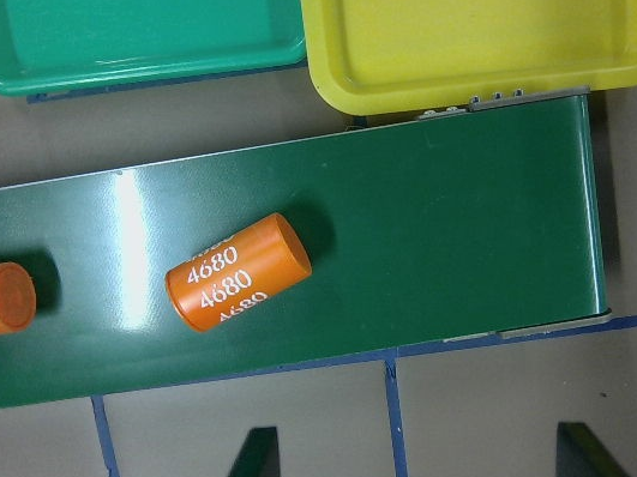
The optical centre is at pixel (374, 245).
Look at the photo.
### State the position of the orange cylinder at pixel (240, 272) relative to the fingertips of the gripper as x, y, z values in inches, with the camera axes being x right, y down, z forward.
(-3.8, -1.6, 7.5)

